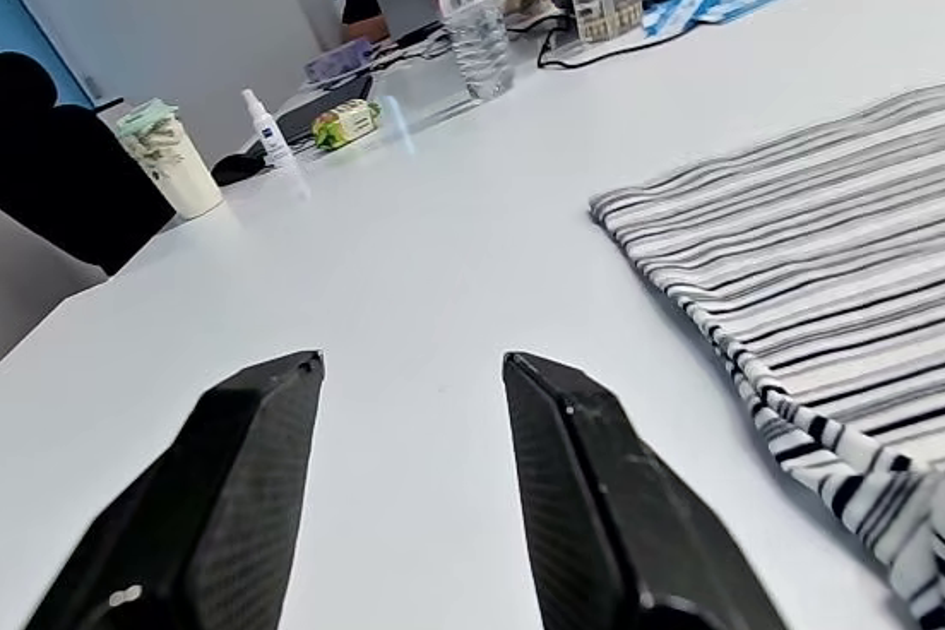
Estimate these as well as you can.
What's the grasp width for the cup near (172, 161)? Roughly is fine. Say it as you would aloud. Eight centimetres
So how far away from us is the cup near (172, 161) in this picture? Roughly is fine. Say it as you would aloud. Seventy-five centimetres
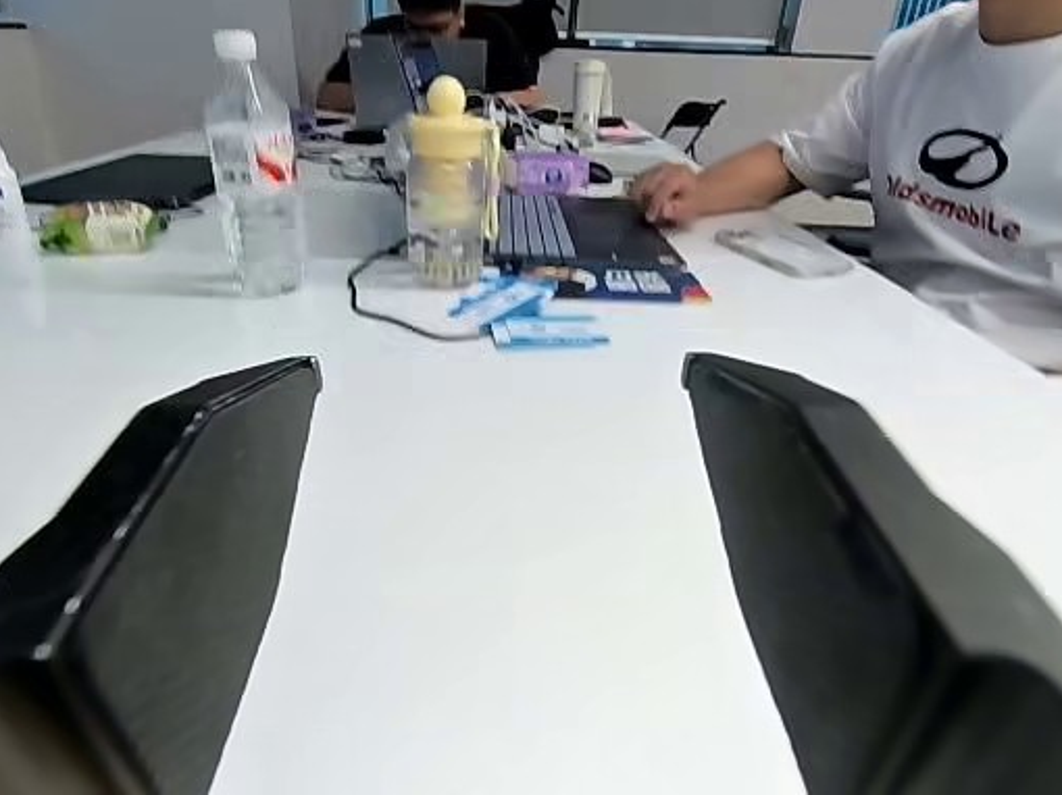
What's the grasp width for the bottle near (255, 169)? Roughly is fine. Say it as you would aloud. Seven centimetres
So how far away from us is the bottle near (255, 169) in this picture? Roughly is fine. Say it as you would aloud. Fifty-six centimetres
